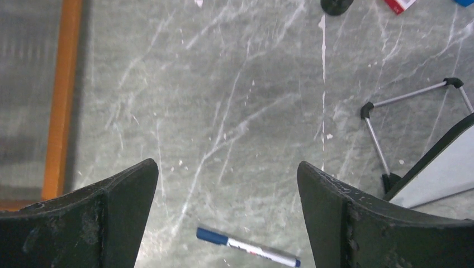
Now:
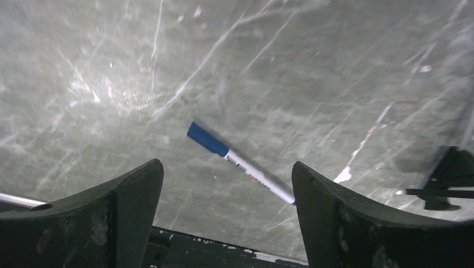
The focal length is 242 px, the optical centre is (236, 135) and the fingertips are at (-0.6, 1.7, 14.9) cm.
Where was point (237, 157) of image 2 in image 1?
[236, 241]
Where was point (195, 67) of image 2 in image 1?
[189, 192]
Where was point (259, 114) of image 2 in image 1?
[239, 206]
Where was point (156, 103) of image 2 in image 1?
[172, 223]
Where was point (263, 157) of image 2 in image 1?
[256, 236]
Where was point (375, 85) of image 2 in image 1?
[304, 158]
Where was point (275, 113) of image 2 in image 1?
[249, 201]
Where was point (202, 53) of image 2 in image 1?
[190, 182]
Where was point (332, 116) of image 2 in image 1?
[289, 188]
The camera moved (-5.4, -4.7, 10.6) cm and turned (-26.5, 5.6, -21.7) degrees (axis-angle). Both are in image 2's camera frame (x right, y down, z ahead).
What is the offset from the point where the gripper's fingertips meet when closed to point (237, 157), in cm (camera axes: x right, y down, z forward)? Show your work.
Same point in image 1: (236, 241)
Lens distortion: small
Without the rotation = (236, 241) rotated by (26.5, -5.6, 21.7) degrees = (197, 115)
Disparity in y = 115 − 157 = -42 px
Pixels from centre = 115 − 135 = -20 px
Depth = (focal length × move down − pixels from centre × move ahead) ÷ disparity = (242 × (-4.7) − (-20) × 10.6) ÷ (-42) = (-1137.4 − (-212)) ÷ (-42) = -925.4 ÷ (-42) = 22.0 cm
Right of the camera = (x − centre x) × depth ÷ focal length = (237 − 236) × 22.0 ÷ 242 = 0.1 cm
Down from the camera = (y − centre y) × depth ÷ focal length = (157 − 135) × 22.0 ÷ 242 = 2.0 cm
From the fingertips = (right, down, depth) − fingertips = (0.1, 2.0, 22.0) − (-0.6, 1.7, 14.9) = (0.7, 0.3, 7.1) cm
Between the fingers? no
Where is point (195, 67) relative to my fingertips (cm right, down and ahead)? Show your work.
Same point in image 1: (189, 192)
Lens distortion: small
Without the rotation = (189, 192) rotated by (26.5, -5.6, 21.7) degrees = (166, 53)
Disparity in x = 166 − 195 = -29 px
Pixels from centre = 166 − 236 = -70 px
Depth = (focal length × move right − pixels from centre × move ahead) ÷ disparity = (242 × (-5.4) − (-70) × 10.6) ÷ (-29) = (-1306.8 − (-742)) ÷ (-29) = -564.8 ÷ (-29) = 19.5 cm
Right of the camera = (x − centre x) × depth ÷ focal length = (195 − 236) × 19.5 ÷ 242 = -3.3 cm
Down from the camera = (y − centre y) × depth ÷ focal length = (67 − 135) × 19.5 ÷ 242 = -5.5 cm
From the fingertips = (right, down, depth) − fingertips = (-3.3, -5.5, 19.5) − (-0.6, 1.7, 14.9) = (-2.7, -7.2, 4.6) cm
Between the fingers? no
